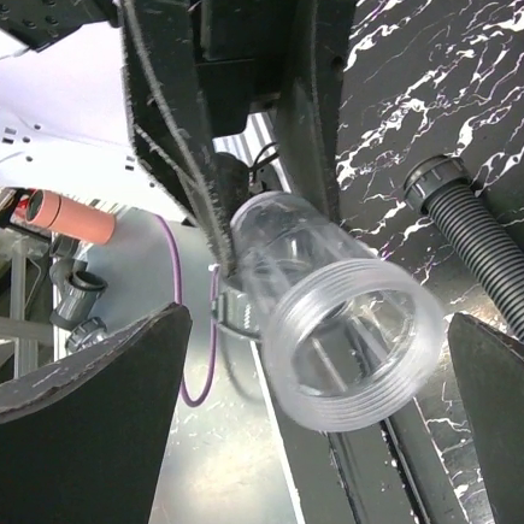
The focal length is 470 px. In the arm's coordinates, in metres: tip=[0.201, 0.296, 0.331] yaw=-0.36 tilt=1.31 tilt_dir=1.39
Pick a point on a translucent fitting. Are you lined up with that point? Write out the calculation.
Translucent fitting: at (353, 333)
Going straight down, the gripper lands at: (313, 308)
Error right in the image ≈ 0.007 m
Error up in the image ≈ -0.006 m
Image right, in the arm's axes = (cos(yaw), sin(yaw)) = (cos(-0.36), sin(-0.36)) = (0.936, -0.352)
Image up, in the arm's axes = (-sin(yaw), cos(yaw)) = (0.352, 0.936)
Move = error right × image right + error up × image up = 0.007 × (0.936, -0.352) + (-0.006) × (0.352, 0.936) = (0.004, -0.008) m
Target = tip + move = (0.201, 0.296) + (0.004, -0.008) = (0.205, 0.288) m
Distance to move = √(0.004² + (-0.008)²) = 0.009 m
Lined up (within 0.02 m)? 0.009 < 0.02, so yes
